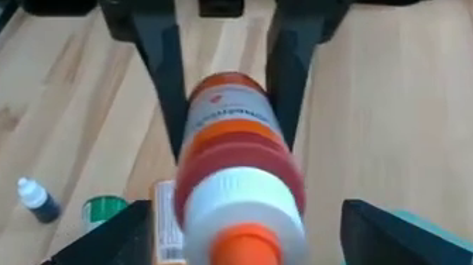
Operator: If a function returns true when its first argument is nearer the camera, does `check(the small bottle at pixel (x=38, y=200), the orange bottle at pixel (x=239, y=182))` return true?
A. no B. yes
Robot: A.
Operator: Suppose a gust pushed the orange bottle at pixel (x=239, y=182) leftward in the camera's view. Would that bring it nearer to the small bottle at pixel (x=38, y=200) side to side?
A. yes B. no
Robot: A.
Operator: If you stood in front of the camera looking at it, would the small bottle at pixel (x=38, y=200) be on your right?
A. no B. yes
Robot: B.
